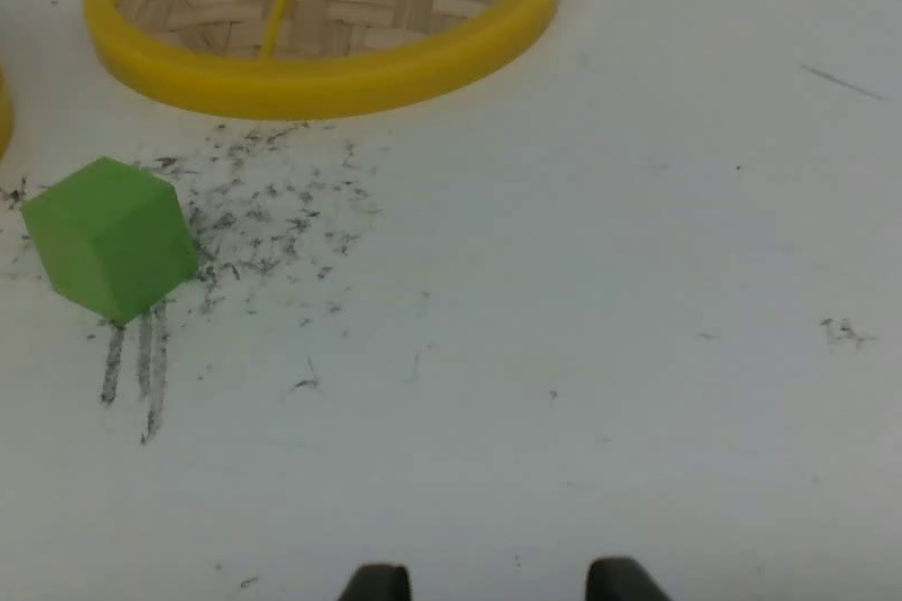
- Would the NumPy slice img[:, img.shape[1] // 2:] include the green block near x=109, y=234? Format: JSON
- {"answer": "no"}
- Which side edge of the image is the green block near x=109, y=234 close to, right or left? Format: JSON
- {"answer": "left"}
